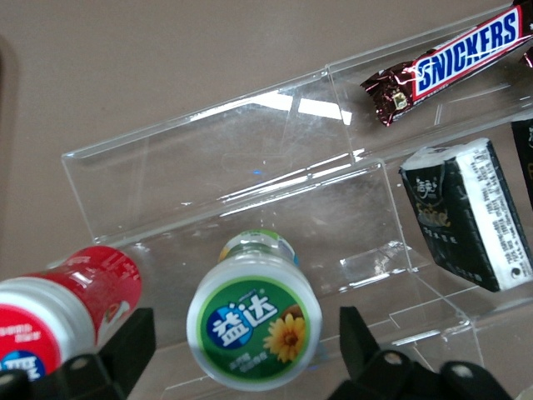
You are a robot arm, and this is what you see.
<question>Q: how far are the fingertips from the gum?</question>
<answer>2.8cm</answer>
